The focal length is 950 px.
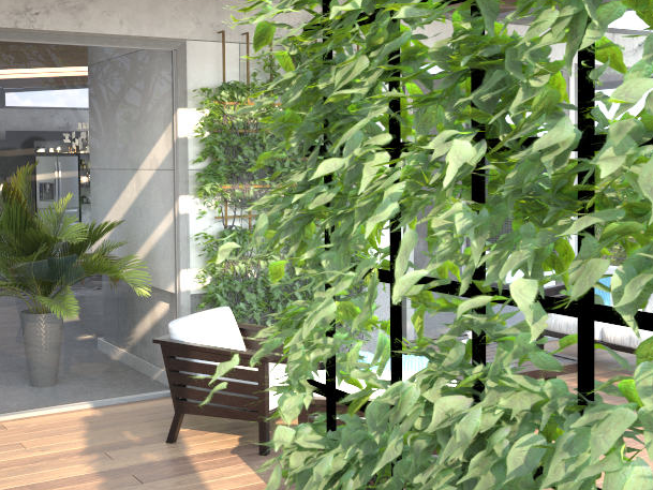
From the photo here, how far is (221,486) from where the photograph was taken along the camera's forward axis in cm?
517

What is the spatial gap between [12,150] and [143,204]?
100 cm

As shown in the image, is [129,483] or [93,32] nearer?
[129,483]

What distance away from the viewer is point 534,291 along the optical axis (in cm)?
104

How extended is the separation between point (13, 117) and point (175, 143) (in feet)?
3.88

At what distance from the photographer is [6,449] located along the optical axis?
19.3 ft

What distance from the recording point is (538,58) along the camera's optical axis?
1.17 meters

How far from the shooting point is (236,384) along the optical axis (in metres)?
5.73

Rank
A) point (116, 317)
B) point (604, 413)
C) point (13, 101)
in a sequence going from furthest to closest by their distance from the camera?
1. point (116, 317)
2. point (13, 101)
3. point (604, 413)

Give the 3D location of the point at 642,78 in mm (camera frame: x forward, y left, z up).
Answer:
(884, -297, 156)

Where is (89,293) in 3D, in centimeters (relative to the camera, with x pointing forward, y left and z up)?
(681, 169, -34)

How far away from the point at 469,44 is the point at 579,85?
0.19 m

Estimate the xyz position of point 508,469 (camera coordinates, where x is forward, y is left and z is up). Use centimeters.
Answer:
(117, -22, -27)

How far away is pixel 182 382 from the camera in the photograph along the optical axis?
5880 millimetres

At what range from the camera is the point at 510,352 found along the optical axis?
1.25 m

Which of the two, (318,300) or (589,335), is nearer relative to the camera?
(589,335)

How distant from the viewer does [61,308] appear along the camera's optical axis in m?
6.72

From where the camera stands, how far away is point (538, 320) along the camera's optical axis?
115cm

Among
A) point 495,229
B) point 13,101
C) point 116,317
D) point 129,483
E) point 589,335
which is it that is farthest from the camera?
point 116,317

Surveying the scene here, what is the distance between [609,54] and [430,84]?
33 centimetres

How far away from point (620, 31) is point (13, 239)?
6.18 m

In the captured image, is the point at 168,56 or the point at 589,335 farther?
the point at 168,56

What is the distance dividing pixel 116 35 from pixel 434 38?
2.85m
